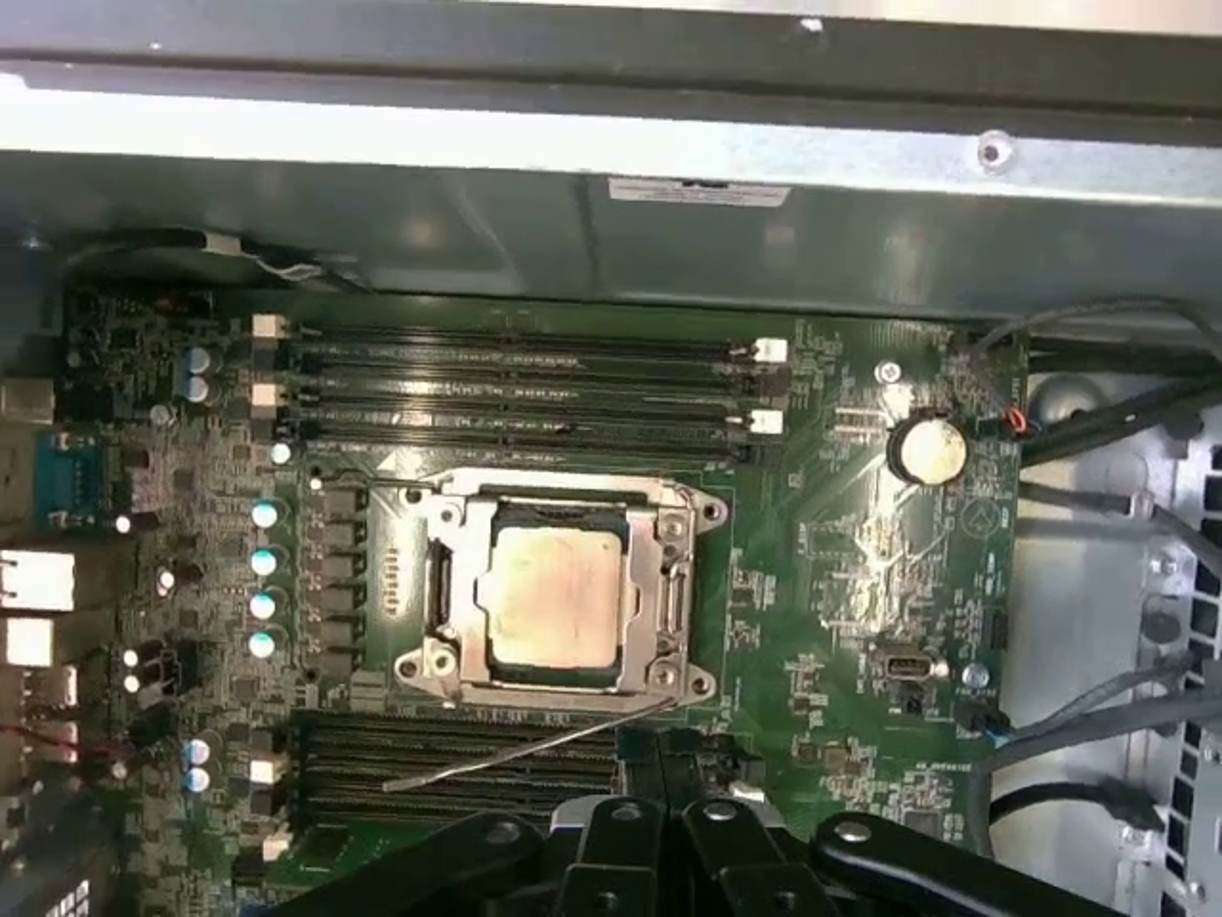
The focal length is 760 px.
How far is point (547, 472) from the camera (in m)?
0.237
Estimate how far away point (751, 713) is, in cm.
24.3
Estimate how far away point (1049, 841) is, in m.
0.257
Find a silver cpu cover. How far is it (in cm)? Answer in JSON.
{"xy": [562, 574], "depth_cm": 23.2}
